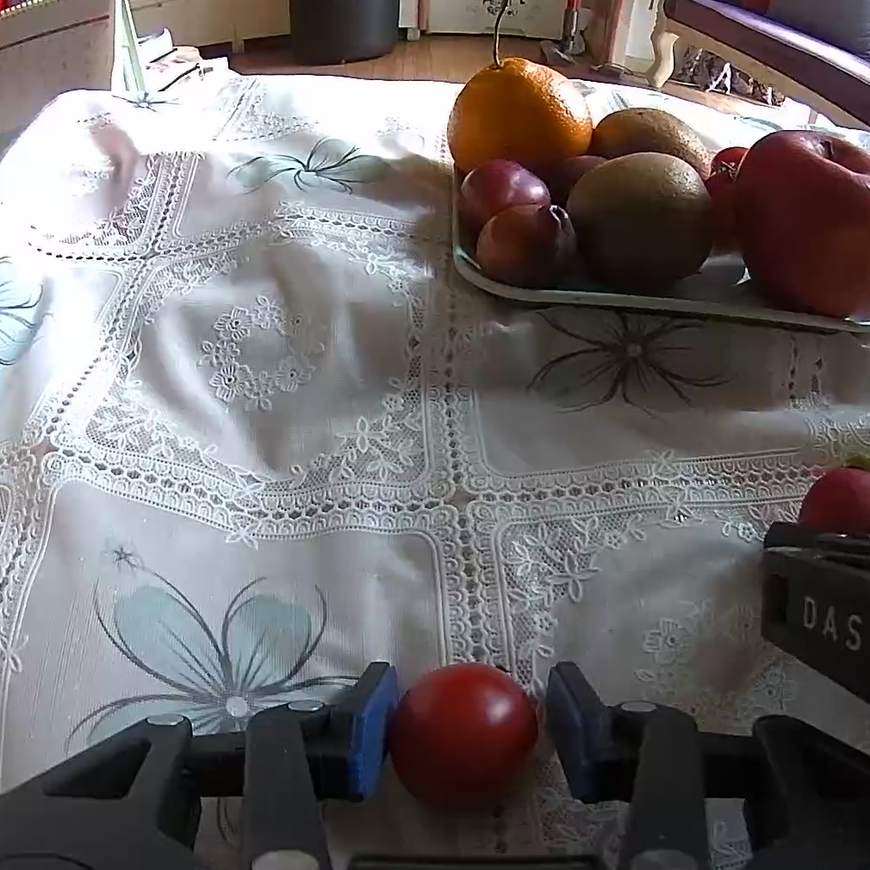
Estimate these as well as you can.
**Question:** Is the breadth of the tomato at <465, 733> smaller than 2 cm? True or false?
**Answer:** False

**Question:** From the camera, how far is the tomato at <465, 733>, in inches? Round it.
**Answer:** 5 in

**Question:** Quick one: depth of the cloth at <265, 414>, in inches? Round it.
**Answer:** 8 in

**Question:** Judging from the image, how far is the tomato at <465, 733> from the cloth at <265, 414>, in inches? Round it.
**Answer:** 5 in

